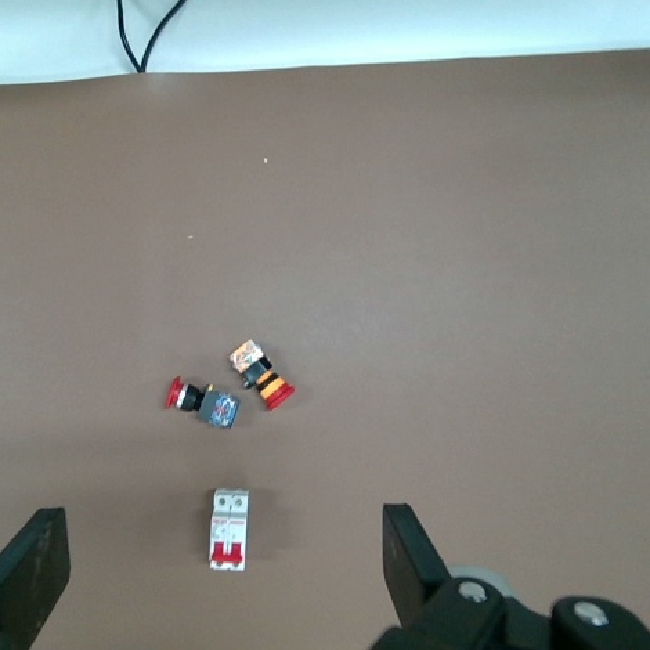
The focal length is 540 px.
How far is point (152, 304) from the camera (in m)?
0.621
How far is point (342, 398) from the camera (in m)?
0.612
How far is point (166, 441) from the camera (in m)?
0.608
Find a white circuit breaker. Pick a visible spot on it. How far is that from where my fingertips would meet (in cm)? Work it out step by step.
Where the fingertips would meet: at (225, 515), depth ≈ 16.4 cm
White circuit breaker: at (231, 501), depth ≈ 56.3 cm
Ahead = object depth − fingertip depth = 56.3 − 16.4 = 39.9 cm
Right of the fingertips ≈ -1.9 cm
Down from the fingertips ≈ 13.1 cm
Total distance = √(ahead² + right² + down²) = √(39.9² + (-1.9)² + 13.1²) = 42.0 cm
